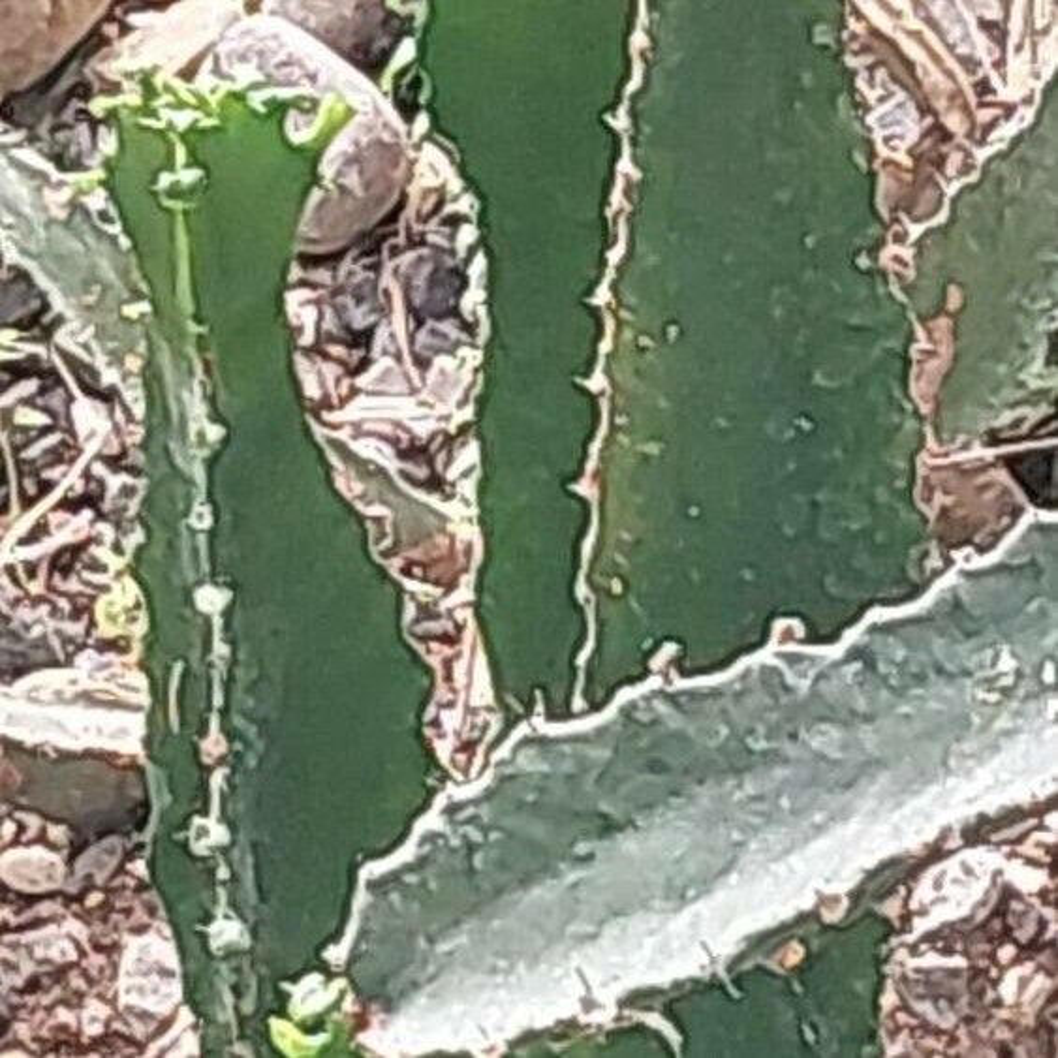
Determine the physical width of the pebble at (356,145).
33 millimetres.
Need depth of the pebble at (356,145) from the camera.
1036 millimetres.
